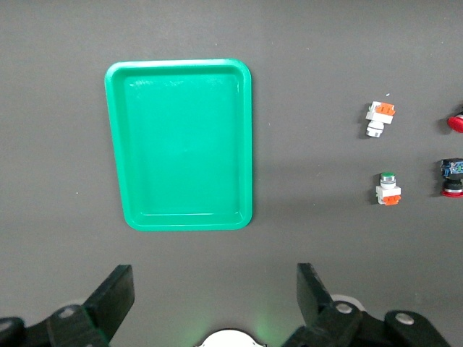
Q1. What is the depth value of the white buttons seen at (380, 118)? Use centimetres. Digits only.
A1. 52.0

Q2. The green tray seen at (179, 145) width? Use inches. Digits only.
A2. 10.4

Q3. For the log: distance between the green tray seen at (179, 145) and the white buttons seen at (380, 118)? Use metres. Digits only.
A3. 0.388

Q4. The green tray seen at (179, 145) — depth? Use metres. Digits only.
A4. 0.562

